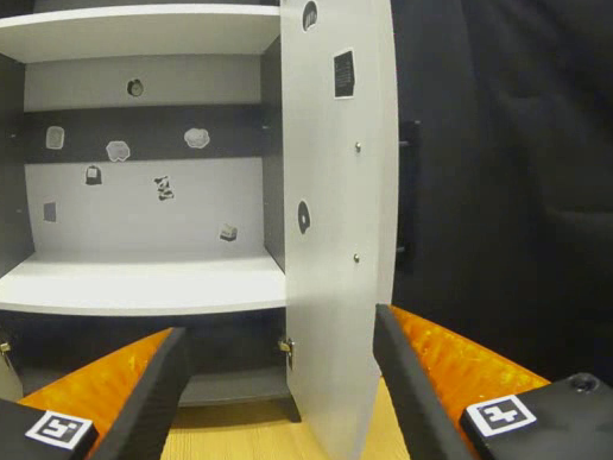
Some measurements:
The surface at [375, 131] lies at roughly 0.268 m from the camera.
The surface at [5, 404] is at a depth of 0.069 m.
The surface at [35, 155] appears at a camera distance of 0.631 m.
